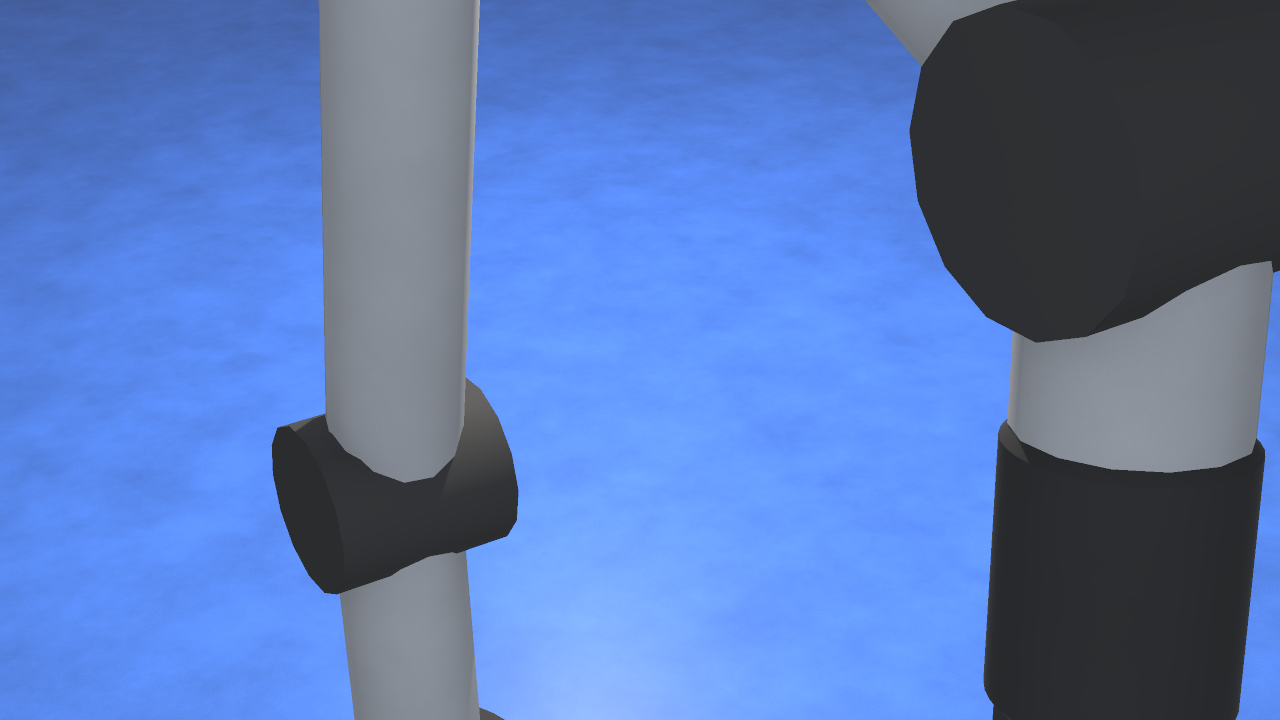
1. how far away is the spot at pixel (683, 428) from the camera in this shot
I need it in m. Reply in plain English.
Relative to the camera, the spot at pixel (683, 428) sits at a depth of 1.270 m.
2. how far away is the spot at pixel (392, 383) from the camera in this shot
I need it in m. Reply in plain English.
Relative to the camera, the spot at pixel (392, 383) sits at a depth of 0.785 m.
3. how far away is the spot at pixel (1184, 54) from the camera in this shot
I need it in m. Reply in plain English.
Relative to the camera, the spot at pixel (1184, 54) sits at a depth of 0.410 m.
